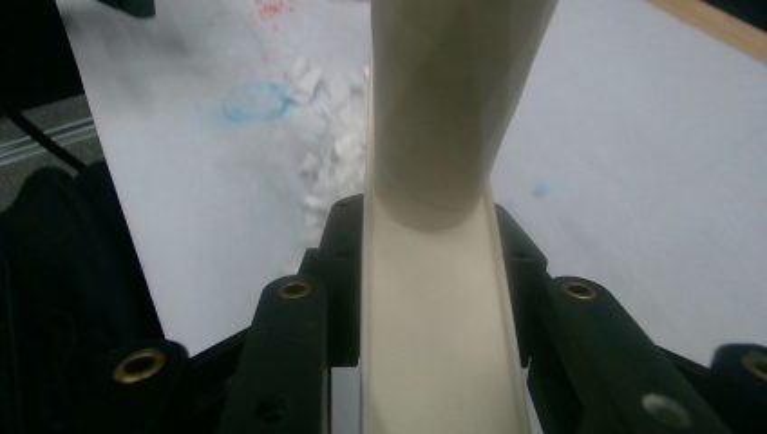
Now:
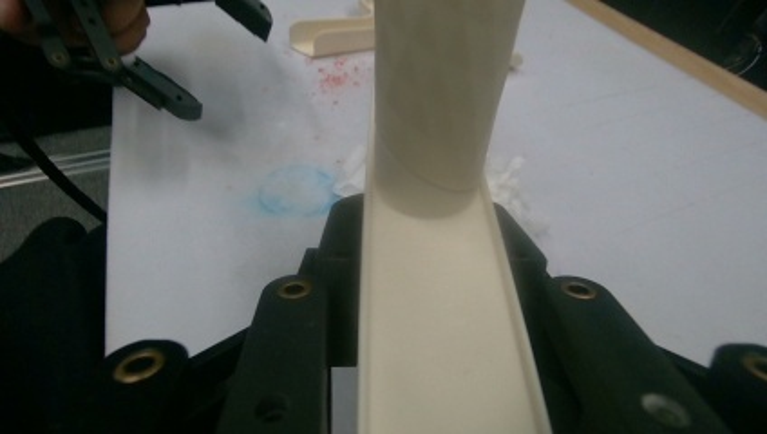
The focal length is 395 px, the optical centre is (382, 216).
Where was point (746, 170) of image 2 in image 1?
[621, 41]
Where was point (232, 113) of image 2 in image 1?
[185, 47]
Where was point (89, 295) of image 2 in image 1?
[98, 213]
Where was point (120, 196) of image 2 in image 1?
[105, 125]
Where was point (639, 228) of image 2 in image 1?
[533, 94]
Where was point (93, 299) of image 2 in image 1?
[102, 215]
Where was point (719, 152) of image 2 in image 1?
[602, 29]
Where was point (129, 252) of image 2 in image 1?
[126, 163]
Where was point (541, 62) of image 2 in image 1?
out of view
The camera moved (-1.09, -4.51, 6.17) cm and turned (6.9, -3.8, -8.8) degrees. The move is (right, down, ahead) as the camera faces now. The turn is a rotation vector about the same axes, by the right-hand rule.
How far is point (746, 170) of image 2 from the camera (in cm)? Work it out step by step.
Match in image 1: (621, 41)
Lens distortion: small
With the camera's turn undone = (621, 41) rotated by (-6.9, 3.8, 8.8) degrees = (669, 129)
Disparity in x = 669 - 746 = -77 px
Pixels from centre = 669 - 382 = 287 px
Depth = (focal length * move right - pixels from centre * move ahead) / disparity = (395 * (-1.09) - 287 * 6.17) / (-77) = (-430.55 - 1770.79) / (-77) = -2201.34 / (-77) = 28.6 cm
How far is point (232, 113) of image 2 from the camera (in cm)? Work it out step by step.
Match in image 1: (185, 47)
Lens distortion: small
With the camera's turn undone = (185, 47) rotated by (-6.9, 3.8, 8.8) degrees = (247, 81)
Disparity in y = 81 - 113 = -32 px
Pixels from centre = 81 - 216 = -135 px
Depth = (focal length * move down - pixels from centre * move ahead) / disparity = (395 * (-4.51) - (-135) * 6.17) / (-32) = (-1781.45 - (-832.95)) / (-32) = -948.5 / (-32) = 29.6 cm
